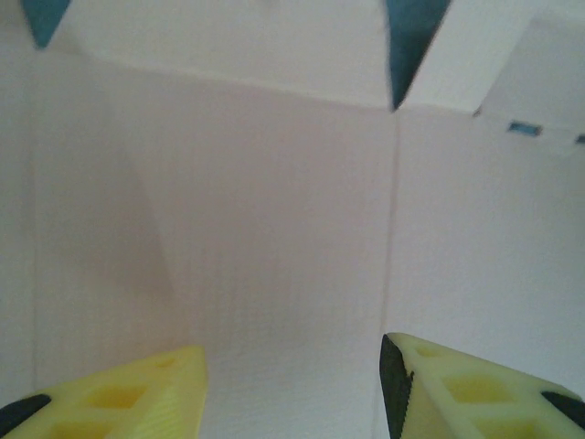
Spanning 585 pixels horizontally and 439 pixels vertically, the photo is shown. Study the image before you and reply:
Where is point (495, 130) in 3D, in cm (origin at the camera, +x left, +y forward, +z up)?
(-8.4, 14.4, 3.6)

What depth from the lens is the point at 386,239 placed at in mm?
127

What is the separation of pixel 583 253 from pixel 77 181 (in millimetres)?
217

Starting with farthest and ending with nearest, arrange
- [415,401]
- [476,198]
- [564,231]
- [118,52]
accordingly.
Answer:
[564,231]
[476,198]
[118,52]
[415,401]

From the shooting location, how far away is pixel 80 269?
9.1cm

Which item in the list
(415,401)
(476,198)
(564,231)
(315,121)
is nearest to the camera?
(415,401)

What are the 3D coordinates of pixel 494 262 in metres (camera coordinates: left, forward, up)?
(-0.087, 0.151, -0.018)

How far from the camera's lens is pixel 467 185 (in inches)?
5.52

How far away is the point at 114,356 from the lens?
96mm

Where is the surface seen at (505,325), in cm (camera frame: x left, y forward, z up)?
(-9.6, 15.7, -4.6)

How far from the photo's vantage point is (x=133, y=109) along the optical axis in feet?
0.302

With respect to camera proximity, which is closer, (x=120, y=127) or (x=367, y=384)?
(x=120, y=127)

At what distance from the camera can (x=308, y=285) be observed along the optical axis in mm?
117

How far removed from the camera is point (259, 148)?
0.348 feet

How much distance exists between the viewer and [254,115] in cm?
10.4

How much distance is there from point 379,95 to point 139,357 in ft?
0.359

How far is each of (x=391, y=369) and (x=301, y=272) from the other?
42 mm

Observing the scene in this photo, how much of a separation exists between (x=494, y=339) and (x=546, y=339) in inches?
1.45

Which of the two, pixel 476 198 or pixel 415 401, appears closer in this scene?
pixel 415 401

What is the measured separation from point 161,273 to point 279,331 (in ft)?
0.135

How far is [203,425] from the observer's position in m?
0.107

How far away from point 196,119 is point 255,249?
41 mm
